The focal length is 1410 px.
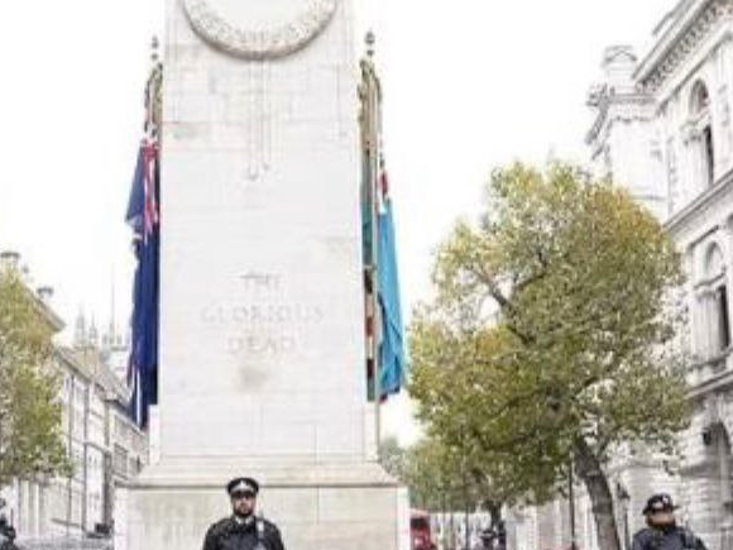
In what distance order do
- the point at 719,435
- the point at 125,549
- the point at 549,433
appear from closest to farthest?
the point at 125,549
the point at 549,433
the point at 719,435

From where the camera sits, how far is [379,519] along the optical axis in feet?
45.3

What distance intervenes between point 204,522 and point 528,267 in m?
37.2

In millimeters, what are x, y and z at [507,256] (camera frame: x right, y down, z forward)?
(4870, -672, 49573)

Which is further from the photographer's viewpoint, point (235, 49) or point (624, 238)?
point (624, 238)

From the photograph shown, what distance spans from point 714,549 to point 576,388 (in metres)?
13.2

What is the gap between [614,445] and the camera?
6263 cm

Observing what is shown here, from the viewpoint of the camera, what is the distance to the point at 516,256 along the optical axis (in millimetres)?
49658

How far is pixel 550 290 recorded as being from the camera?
48424 mm

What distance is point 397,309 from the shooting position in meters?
16.1

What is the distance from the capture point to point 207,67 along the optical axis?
15252mm

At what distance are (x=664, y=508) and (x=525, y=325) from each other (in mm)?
37077

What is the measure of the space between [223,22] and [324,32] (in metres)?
1.11

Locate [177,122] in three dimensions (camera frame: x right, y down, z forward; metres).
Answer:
(-2.04, -1.65, 15.13)

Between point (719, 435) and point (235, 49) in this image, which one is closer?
point (235, 49)

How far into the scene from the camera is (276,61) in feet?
50.3

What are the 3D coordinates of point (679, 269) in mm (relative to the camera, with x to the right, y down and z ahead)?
(11273, -205, 52084)

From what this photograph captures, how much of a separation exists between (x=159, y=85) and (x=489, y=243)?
3472cm

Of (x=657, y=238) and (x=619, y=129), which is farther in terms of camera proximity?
(x=619, y=129)

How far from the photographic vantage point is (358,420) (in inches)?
573

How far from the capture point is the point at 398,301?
16.1 meters

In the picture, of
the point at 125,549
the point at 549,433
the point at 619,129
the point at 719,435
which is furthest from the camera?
the point at 619,129

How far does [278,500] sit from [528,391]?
3452 centimetres
